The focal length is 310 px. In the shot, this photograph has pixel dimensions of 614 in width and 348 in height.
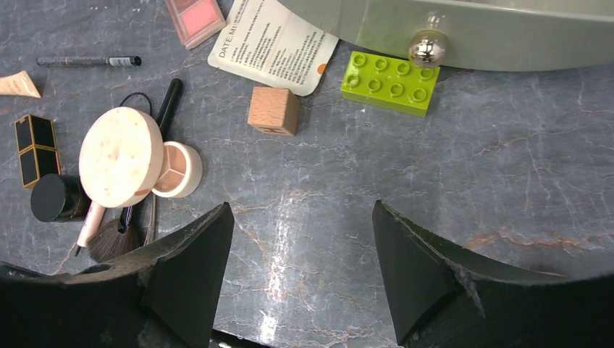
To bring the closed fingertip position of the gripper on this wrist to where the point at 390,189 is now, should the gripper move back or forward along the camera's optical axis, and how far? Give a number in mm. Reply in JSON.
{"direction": "forward", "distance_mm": 82}

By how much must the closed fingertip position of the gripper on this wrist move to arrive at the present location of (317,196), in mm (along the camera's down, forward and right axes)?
(0, 97, 11)

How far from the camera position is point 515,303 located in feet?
0.161

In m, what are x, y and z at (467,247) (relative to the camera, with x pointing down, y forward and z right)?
(0.049, 0.212, 0.110)

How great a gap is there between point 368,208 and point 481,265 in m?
0.158

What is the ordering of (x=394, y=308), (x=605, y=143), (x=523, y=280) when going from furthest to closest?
(x=605, y=143) > (x=394, y=308) > (x=523, y=280)

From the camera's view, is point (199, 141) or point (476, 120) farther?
point (199, 141)

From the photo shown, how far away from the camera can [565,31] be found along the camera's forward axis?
0.145 meters

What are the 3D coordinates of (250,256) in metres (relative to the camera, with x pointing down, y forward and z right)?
(0.066, 0.256, -0.045)

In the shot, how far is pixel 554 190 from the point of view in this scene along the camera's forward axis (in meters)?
0.202

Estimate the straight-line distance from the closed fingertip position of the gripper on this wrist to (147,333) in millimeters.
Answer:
89

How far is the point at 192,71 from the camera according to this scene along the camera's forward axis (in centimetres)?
29.6

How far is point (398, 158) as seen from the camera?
0.232m

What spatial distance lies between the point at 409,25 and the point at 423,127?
0.078 meters

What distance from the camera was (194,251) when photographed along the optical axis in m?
0.097

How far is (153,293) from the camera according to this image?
0.235 ft

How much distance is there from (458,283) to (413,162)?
17.2cm

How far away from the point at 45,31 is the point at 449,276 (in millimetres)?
486

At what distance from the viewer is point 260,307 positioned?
24.8cm

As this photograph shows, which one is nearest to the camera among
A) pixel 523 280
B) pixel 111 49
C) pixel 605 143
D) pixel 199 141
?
pixel 523 280

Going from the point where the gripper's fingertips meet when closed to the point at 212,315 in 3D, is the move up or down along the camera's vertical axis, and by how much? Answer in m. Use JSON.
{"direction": "down", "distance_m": 0.036}

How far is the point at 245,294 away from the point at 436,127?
0.197 metres

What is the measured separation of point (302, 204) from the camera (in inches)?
9.79

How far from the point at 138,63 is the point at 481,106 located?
12.37 inches

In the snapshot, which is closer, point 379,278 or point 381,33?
point 381,33

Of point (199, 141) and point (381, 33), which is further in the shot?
point (199, 141)

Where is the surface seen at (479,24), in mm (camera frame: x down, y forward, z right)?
(-77, 158, 89)
